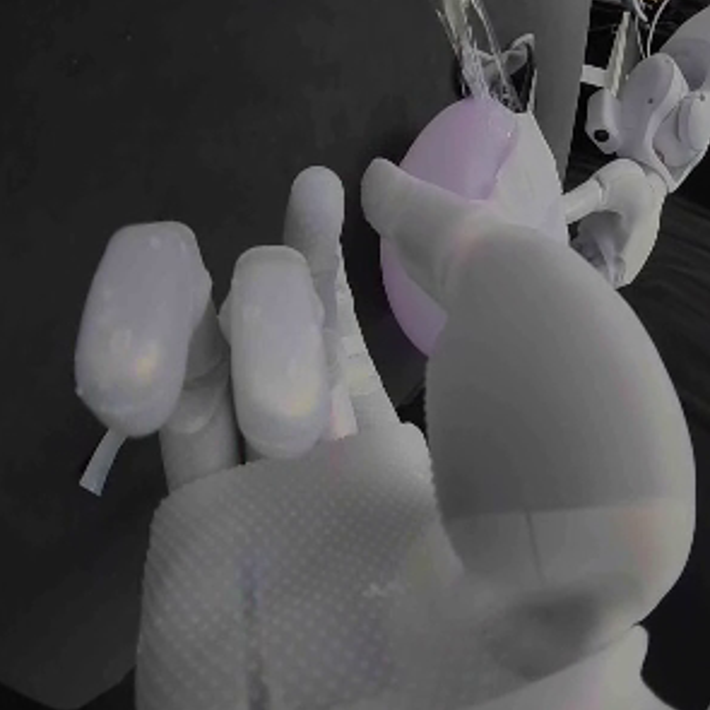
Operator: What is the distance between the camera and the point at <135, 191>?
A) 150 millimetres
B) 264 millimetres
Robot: A
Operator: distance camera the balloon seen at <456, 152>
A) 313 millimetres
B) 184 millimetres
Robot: B
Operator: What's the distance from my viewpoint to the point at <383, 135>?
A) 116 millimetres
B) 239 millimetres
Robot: B
